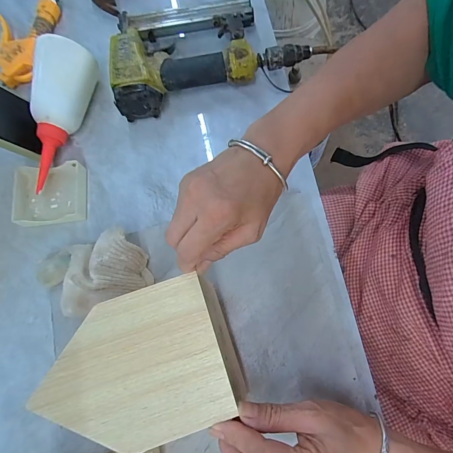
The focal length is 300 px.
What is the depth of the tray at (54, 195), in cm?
36.2
